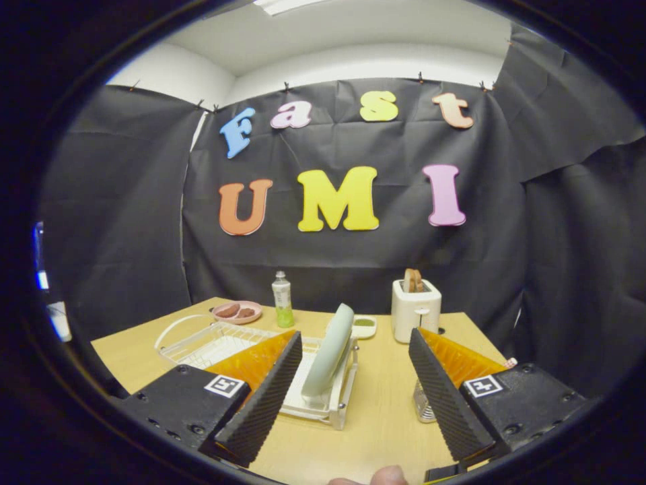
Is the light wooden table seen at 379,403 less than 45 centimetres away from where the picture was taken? yep
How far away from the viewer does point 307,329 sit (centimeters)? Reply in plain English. It's 66.1 centimetres away.
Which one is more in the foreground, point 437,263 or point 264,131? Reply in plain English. Point 437,263 is nearer.
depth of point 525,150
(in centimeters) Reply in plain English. Its depth is about 53.3 centimetres.
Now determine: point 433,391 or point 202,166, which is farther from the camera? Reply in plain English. I think point 202,166.
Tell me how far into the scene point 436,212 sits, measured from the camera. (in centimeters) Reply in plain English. About 77.9 centimetres from the camera.
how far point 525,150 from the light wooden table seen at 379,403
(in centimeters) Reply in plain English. Straight line: 114.9 centimetres.
